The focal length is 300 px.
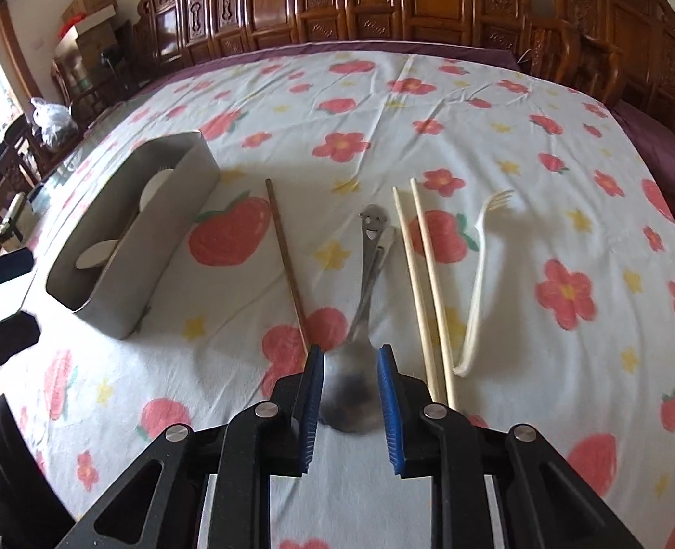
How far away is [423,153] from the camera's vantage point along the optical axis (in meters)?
0.26

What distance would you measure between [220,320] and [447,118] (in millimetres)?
313

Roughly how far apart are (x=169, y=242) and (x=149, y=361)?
103 millimetres

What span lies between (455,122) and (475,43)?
0.90 m

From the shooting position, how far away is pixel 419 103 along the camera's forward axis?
31.5cm

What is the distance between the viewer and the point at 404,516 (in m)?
0.12

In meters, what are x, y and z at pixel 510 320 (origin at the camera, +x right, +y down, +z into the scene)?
(0.109, 0.029, 0.163)

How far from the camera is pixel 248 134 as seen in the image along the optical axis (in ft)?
1.07

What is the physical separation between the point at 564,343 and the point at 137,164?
17.40 inches

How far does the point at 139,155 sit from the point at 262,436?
1.146 ft

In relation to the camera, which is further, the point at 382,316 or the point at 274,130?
the point at 274,130

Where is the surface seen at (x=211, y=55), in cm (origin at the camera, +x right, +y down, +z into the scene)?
(-66.1, -112.1, 111.3)

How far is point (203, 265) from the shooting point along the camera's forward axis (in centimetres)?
22.3

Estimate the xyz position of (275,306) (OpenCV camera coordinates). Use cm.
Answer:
(-4.1, 2.1, 19.4)

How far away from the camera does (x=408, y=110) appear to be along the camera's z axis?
1.010ft

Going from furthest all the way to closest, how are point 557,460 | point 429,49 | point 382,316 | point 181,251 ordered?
point 429,49
point 181,251
point 382,316
point 557,460

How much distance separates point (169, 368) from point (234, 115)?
1.163 ft

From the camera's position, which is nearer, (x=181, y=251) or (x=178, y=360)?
(x=178, y=360)

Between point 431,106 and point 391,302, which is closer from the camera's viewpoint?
point 391,302

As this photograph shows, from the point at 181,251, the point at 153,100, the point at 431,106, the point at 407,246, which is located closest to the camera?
the point at 407,246

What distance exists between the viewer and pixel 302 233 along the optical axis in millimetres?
224

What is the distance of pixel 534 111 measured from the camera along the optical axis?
0.975ft

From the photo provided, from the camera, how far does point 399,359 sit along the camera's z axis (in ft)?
0.54
